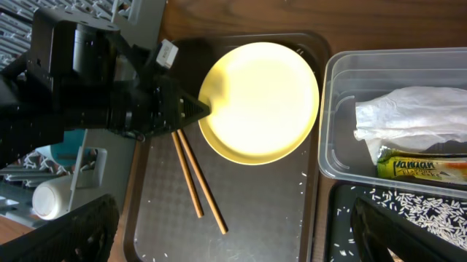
(1) remaining fingertip advance to the wooden chopstick at (x=195, y=199)?
Solution: ~22.3 centimetres
(2) Where does the wooden chopstick at (x=195, y=199) sit, left or right, with respect to the gripper?
Solution: Left
